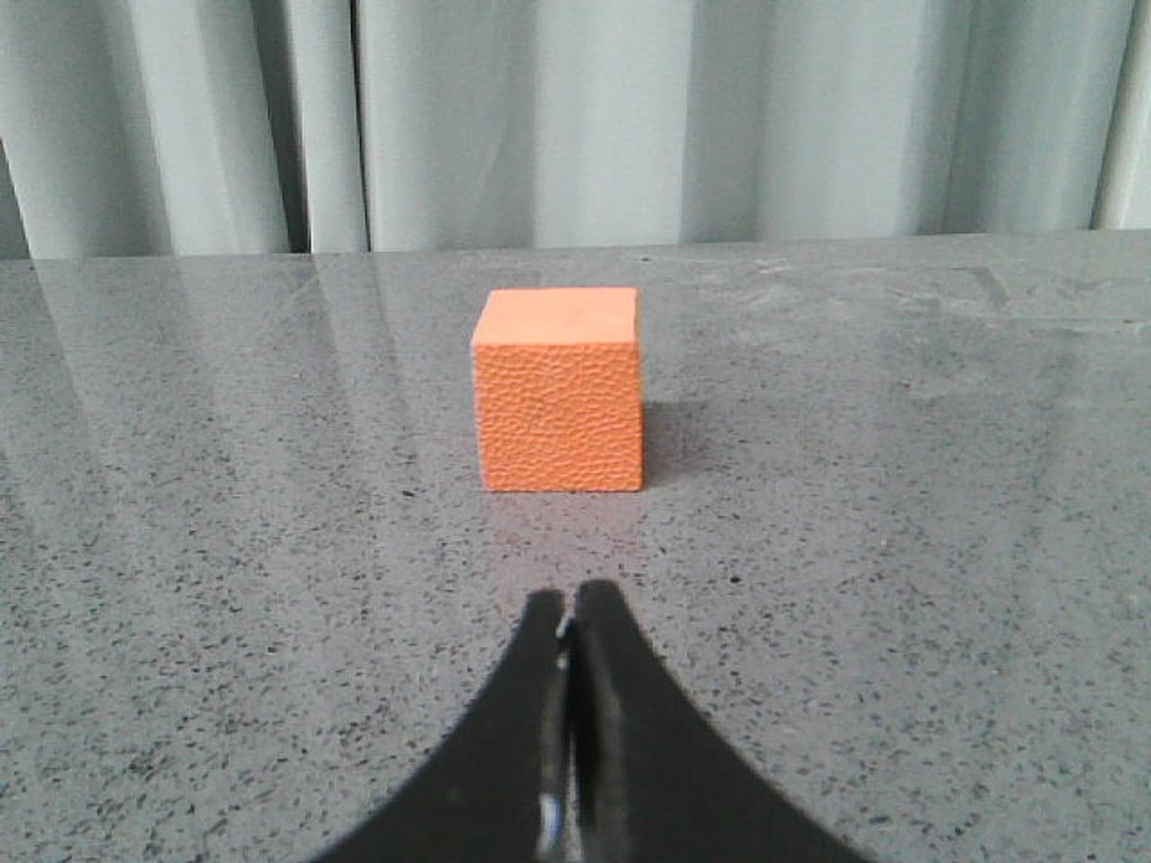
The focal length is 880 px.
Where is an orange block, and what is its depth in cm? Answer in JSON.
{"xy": [560, 387], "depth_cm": 31.0}
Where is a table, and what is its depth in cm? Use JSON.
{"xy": [936, 542], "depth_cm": 29.5}
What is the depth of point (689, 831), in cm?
6.3
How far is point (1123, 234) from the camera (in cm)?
62.8
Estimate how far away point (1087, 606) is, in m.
0.263
